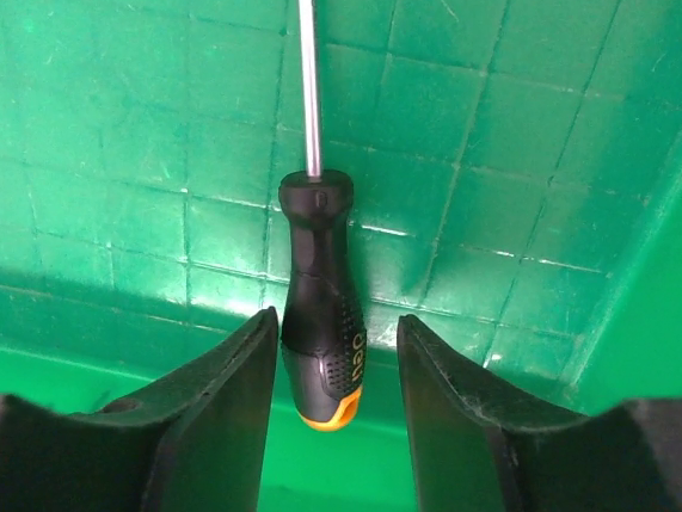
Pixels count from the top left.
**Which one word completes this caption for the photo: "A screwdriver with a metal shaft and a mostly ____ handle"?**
Black

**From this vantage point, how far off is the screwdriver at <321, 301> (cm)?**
Maybe 14 centimetres.

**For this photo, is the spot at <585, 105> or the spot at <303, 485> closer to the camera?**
The nearer one is the spot at <585, 105>.

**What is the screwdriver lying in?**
The screwdriver is lying in a green bin.

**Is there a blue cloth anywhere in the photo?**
No, there is no blue cloth in the photo.

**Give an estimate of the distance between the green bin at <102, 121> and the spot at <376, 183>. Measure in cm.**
Around 9 centimetres.

